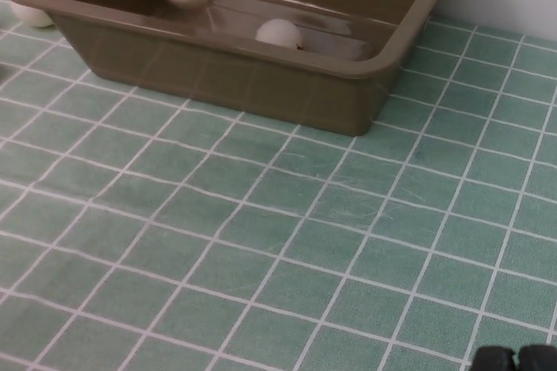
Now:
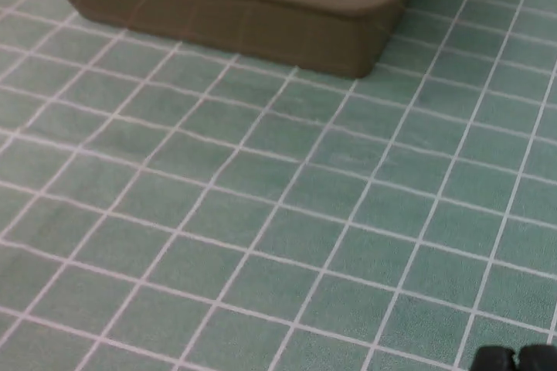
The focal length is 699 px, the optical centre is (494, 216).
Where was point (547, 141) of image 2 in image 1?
[536, 197]
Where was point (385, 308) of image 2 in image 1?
[380, 359]
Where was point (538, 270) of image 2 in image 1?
[525, 322]
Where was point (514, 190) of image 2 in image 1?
[504, 244]
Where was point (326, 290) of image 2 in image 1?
[323, 341]
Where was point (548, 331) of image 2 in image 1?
out of view
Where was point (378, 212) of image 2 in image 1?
[375, 265]
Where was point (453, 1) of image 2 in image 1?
[447, 62]
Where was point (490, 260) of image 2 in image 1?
[480, 312]
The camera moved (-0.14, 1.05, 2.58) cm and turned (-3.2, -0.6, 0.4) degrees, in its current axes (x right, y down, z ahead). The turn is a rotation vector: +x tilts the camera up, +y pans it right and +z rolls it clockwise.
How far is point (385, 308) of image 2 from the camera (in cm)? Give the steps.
In image 1: (380, 359)
Lens distortion: small
With the camera's turn undone = (380, 359) rotated by (3.2, 0.6, -0.4) degrees = (389, 319)
Disparity in y = 319 − 308 = 11 px
Pixels from centre = 319 − 216 = 103 px
Depth = (focal length × move down − pixels from centre × move ahead) / disparity = (699 × 1.05 − 103 × 2.58) / 11 = (733.95 − 265.74) / 11 = 468.21 / 11 = 42.6 cm
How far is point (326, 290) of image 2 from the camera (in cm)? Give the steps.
In image 1: (323, 341)
Lens distortion: small
With the camera's turn undone = (323, 341) rotated by (3.2, 0.6, -0.4) degrees = (333, 302)
Disparity in y = 302 − 290 = 12 px
Pixels from centre = 302 − 216 = 86 px
Depth = (focal length × move down − pixels from centre × move ahead) / disparity = (699 × 1.05 − 86 × 2.58) / 12 = (733.95 − 221.88) / 12 = 512.07 / 12 = 42.7 cm
